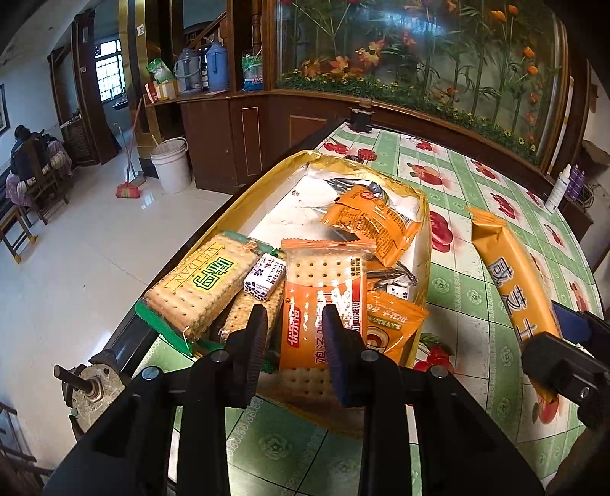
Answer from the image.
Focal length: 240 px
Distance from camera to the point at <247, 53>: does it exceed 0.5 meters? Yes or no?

yes

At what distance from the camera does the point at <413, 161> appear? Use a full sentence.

The image puts the point at <413, 161> at a depth of 0.43 meters.

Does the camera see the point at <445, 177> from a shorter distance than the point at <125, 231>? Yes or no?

yes

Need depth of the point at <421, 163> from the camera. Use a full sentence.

The camera is separated from the point at <421, 163> by 0.44 meters.

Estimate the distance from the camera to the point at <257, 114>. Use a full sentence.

The image puts the point at <257, 114> at a depth of 1.26 meters.

